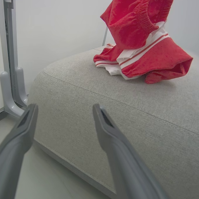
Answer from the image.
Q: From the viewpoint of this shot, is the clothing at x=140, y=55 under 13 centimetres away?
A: No.
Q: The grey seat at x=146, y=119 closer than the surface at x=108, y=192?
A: Yes.
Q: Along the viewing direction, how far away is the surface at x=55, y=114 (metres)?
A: 0.351 metres.
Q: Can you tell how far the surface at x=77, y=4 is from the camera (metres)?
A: 0.830 metres.
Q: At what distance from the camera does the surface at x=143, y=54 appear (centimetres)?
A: 31.8 centimetres.
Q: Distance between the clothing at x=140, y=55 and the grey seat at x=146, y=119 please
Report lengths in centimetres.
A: 13.5 centimetres.
